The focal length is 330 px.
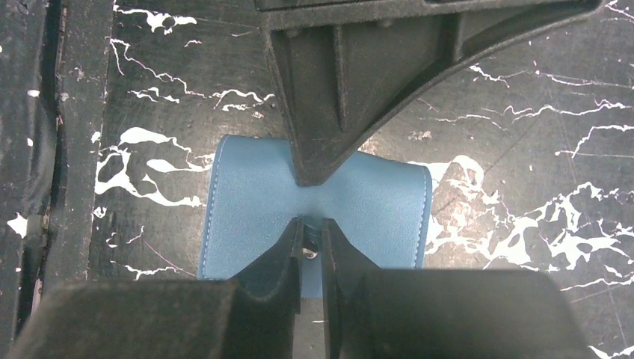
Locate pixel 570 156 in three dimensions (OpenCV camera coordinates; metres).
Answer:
(0.147, -0.015, 0.186)

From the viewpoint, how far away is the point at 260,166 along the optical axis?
0.498 feet

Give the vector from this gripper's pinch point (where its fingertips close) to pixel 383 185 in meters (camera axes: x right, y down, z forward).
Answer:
(0.033, -0.018, 0.004)

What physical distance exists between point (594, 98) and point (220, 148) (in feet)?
0.693

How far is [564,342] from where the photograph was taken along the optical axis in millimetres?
30

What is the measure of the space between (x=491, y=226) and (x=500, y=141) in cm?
4.9

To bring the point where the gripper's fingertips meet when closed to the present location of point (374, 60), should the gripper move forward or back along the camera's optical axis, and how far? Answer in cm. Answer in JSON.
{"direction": "back", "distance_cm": 4.1}

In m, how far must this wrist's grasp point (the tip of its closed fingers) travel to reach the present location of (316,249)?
0.013

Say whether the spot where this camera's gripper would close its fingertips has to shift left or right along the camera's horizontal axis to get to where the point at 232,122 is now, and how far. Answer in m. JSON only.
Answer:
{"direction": "left", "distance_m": 0.045}

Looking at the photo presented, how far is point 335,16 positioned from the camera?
0.083m

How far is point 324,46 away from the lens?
0.339 feet

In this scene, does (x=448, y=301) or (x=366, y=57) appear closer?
(x=448, y=301)

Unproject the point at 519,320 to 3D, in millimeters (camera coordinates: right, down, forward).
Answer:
(19, 13, 31)

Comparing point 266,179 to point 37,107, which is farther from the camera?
point 37,107

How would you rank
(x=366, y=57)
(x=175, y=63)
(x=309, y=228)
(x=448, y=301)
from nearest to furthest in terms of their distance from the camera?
1. (x=448, y=301)
2. (x=366, y=57)
3. (x=309, y=228)
4. (x=175, y=63)

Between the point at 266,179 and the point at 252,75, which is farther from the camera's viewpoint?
the point at 252,75

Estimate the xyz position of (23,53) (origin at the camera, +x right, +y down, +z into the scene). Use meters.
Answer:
(-0.161, -0.071, 0.176)

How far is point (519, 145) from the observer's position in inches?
7.27

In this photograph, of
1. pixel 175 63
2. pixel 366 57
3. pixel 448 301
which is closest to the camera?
pixel 448 301

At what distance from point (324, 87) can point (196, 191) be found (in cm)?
10.2

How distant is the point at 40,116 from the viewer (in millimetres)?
179

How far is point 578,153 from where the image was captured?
0.610 feet

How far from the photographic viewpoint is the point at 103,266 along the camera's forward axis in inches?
7.06

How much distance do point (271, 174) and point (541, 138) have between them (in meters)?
0.156

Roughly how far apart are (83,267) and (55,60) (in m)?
0.116

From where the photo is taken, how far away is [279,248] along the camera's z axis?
0.102 m

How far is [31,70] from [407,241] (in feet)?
0.723
